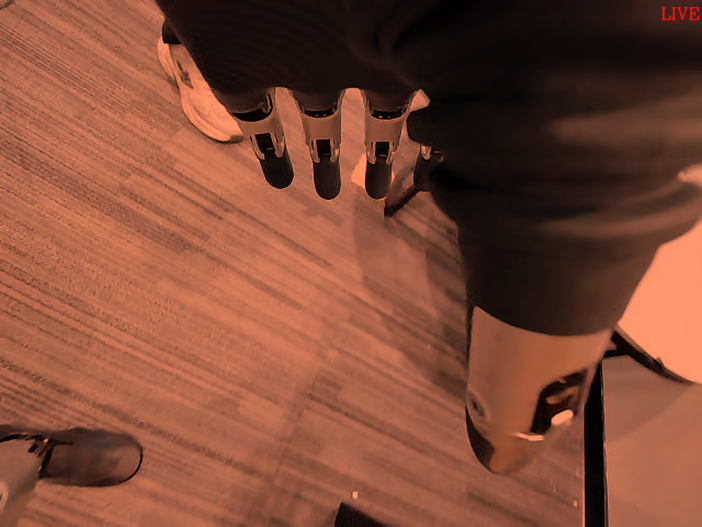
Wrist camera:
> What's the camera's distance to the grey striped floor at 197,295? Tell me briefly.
Approximately 56 cm.
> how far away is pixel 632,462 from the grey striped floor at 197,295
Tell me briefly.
105 cm
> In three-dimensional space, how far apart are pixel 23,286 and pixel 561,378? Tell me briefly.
65 cm or so.
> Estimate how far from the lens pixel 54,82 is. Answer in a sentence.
I'd estimate 57 cm.
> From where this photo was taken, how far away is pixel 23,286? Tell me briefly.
Roughly 47 cm.
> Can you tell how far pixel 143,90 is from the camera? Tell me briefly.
63 cm.
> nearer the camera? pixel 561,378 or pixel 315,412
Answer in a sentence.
Pixel 561,378 is nearer.
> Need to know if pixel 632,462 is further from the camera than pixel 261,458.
Yes.
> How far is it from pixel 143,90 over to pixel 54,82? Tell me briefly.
Just about 13 cm.
